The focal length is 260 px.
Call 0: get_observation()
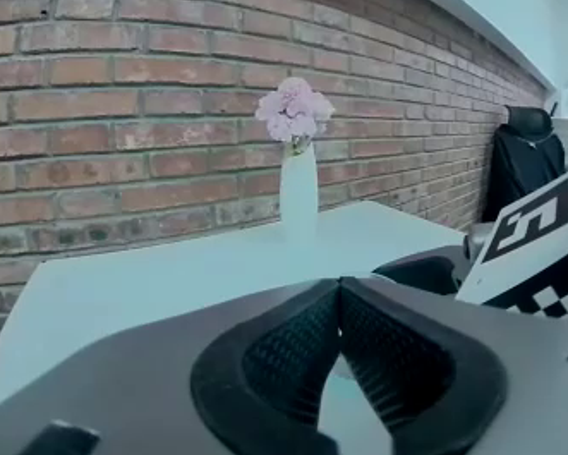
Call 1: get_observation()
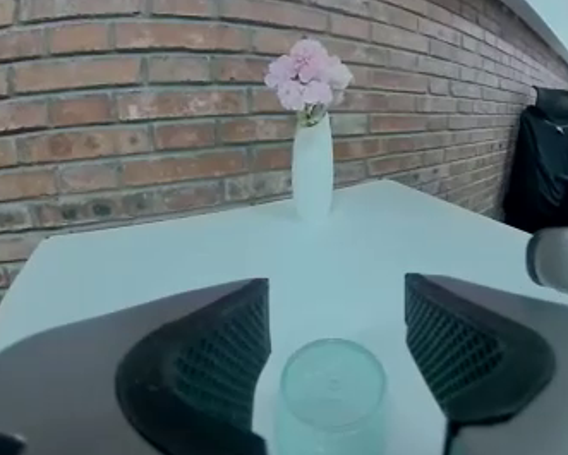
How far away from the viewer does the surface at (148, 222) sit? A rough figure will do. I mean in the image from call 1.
About 49cm.
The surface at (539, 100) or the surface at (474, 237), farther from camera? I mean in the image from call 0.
I'd go with the surface at (539, 100).
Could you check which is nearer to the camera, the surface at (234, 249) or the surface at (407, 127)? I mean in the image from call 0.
Should be the surface at (234, 249).
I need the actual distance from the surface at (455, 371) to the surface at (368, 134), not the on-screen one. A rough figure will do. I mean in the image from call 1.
Just about 61cm.
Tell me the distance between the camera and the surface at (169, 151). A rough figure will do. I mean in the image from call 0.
Estimated at 47cm.
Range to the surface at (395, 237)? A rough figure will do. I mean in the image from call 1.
That's 42cm.
